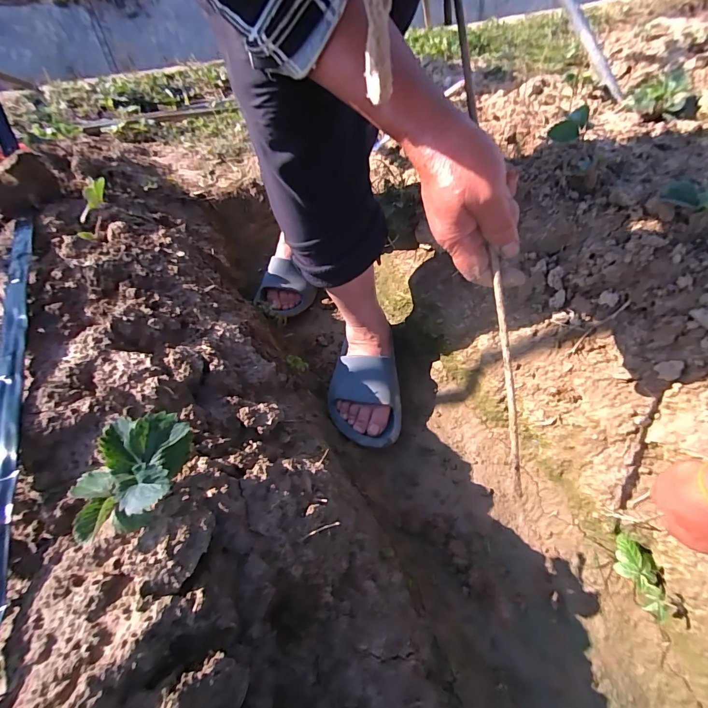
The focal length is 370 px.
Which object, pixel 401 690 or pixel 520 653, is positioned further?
pixel 520 653

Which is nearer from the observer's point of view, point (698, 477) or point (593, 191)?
point (698, 477)

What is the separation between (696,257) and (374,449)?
46.9 cm

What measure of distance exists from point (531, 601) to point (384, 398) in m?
0.316

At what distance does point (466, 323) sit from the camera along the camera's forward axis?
551mm

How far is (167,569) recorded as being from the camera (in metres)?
0.243

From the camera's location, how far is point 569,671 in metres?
0.410

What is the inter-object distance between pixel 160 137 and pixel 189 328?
35.77 inches

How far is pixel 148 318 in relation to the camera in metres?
0.416

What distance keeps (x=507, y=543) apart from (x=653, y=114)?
819mm

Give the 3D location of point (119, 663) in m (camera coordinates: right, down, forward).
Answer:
(-0.136, 0.179, 0.212)

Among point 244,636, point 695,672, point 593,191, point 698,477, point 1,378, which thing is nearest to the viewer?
point 244,636

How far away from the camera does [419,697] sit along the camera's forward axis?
0.318 meters

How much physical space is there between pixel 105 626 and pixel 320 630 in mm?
156

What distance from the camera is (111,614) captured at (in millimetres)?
234

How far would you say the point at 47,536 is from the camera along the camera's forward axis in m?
0.283

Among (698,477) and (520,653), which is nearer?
(698,477)

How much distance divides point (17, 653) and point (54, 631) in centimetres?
2.6

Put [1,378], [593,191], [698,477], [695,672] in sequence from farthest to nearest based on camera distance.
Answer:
[593,191] > [695,672] > [1,378] > [698,477]

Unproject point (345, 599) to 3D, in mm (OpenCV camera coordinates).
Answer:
(-8, 219, 328)

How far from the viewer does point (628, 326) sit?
44.7cm

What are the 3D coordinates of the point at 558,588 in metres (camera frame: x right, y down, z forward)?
(0.254, 0.292, 0.456)

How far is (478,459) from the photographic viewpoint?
1.807 ft
